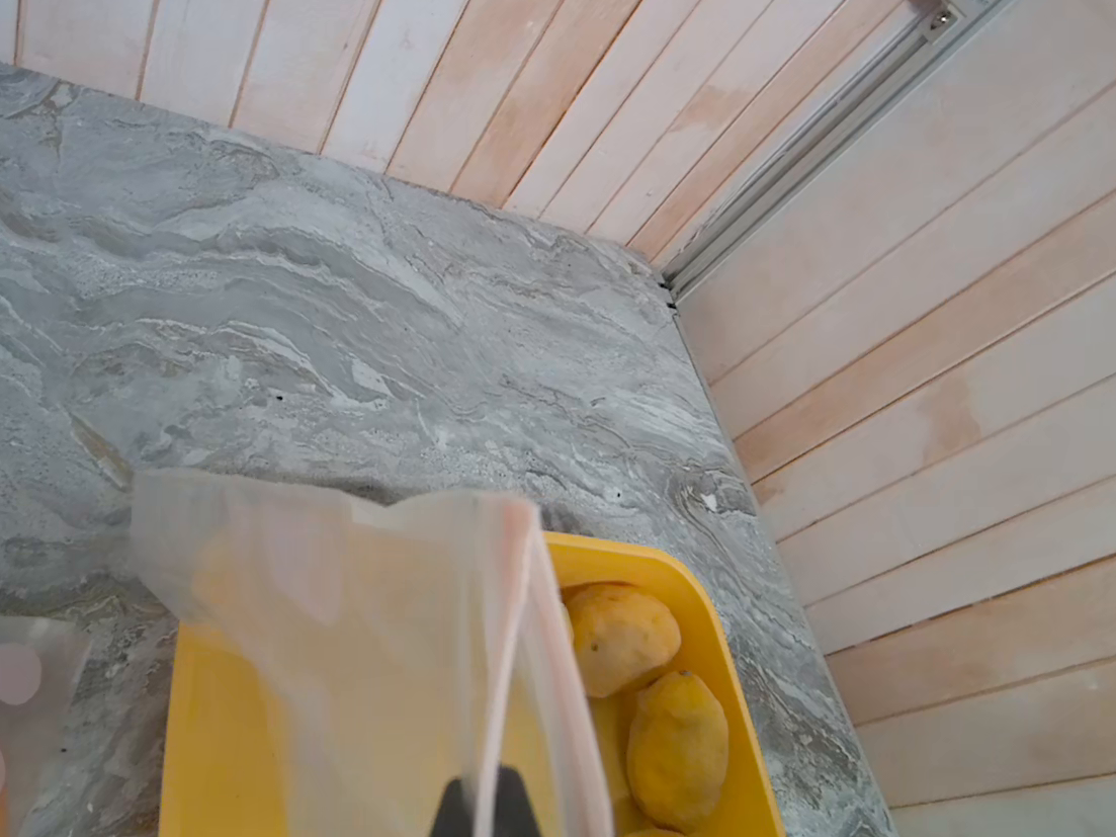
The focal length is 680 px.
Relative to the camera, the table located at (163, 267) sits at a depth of 44.7 cm.
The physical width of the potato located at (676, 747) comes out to 5.9 cm.
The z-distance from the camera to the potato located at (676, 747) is 40.3 cm.
